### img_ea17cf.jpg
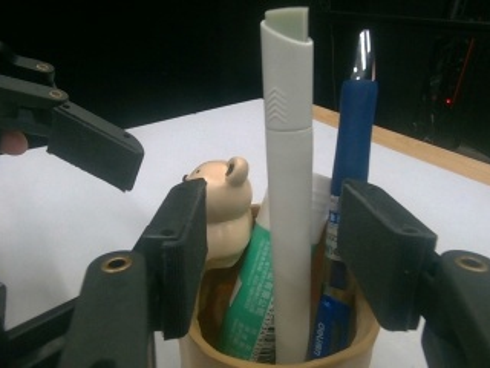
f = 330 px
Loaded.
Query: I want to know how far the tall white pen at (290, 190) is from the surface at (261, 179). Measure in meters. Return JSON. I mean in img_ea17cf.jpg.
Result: {"answer_m": 0.227}
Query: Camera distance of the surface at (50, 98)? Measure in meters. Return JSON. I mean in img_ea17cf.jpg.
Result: {"answer_m": 0.132}
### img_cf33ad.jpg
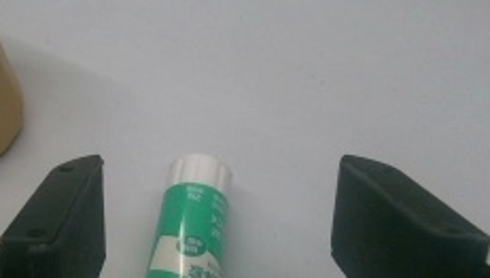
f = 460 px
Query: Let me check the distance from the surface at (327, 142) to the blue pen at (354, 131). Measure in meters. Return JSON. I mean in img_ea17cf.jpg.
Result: {"answer_m": 0.297}
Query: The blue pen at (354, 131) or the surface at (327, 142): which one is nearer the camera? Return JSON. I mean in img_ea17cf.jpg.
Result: {"answer": "blue pen at (354, 131)"}
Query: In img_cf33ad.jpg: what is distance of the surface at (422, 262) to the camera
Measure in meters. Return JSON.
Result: {"answer_m": 0.069}
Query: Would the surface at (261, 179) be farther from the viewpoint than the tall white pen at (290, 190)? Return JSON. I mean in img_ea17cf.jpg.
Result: {"answer": true}
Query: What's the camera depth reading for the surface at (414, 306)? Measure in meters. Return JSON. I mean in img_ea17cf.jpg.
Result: {"answer_m": 0.074}
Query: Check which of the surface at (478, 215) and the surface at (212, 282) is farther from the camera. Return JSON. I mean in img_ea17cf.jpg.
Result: {"answer": "surface at (478, 215)"}
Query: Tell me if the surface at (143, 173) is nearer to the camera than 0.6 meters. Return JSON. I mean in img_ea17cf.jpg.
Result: {"answer": true}
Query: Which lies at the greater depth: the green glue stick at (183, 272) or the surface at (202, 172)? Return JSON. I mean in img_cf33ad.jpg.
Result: {"answer": "surface at (202, 172)"}
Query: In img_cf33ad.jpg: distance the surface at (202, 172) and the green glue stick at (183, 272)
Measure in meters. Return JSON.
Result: {"answer_m": 0.040}
